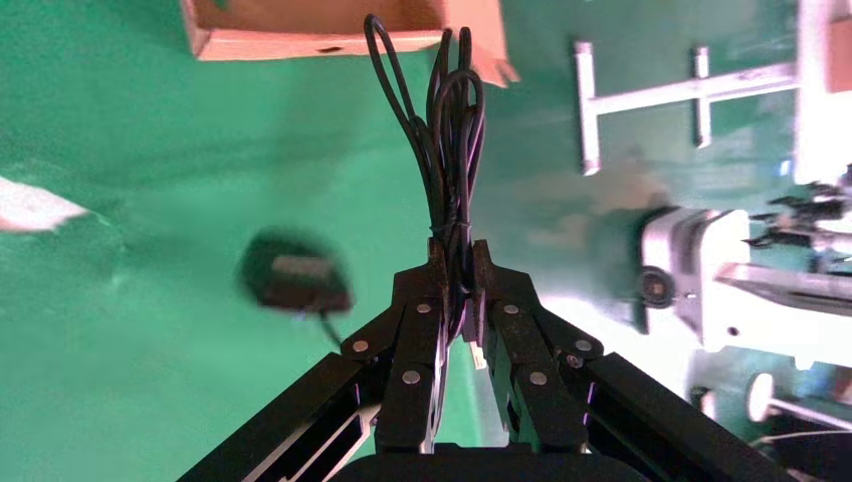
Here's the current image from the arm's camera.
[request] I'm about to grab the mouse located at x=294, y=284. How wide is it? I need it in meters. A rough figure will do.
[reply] 0.06 m
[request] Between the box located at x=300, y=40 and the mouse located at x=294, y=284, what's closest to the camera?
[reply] the box
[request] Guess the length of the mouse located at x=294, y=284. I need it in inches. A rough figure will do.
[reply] 4 in
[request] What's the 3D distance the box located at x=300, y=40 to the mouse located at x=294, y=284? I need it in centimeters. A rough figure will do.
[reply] 18 cm
